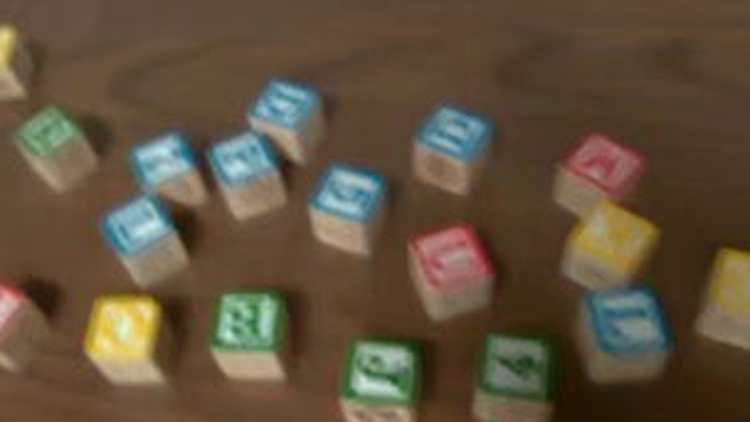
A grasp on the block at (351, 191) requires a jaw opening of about 0.04 m.
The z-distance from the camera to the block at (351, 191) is 0.40 m.
